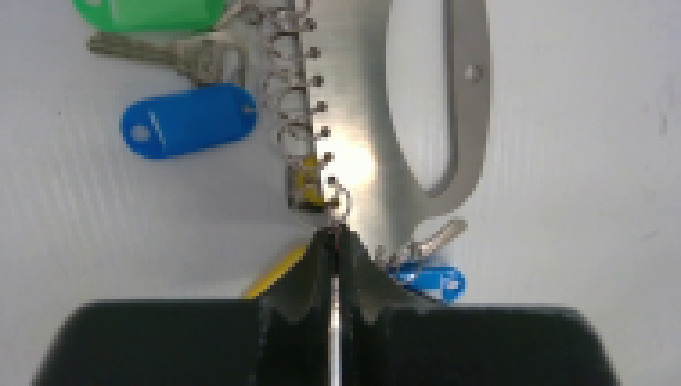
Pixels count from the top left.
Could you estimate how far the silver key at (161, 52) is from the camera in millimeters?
118
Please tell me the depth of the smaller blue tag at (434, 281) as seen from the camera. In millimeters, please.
164
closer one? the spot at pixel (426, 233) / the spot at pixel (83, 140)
spot at pixel (83, 140)
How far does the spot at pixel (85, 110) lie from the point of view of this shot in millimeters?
121
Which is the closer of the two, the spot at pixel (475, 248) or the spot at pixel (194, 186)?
spot at pixel (194, 186)
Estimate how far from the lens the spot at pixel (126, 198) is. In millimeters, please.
131
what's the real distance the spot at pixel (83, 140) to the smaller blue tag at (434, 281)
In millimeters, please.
153
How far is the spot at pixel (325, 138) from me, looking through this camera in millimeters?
138
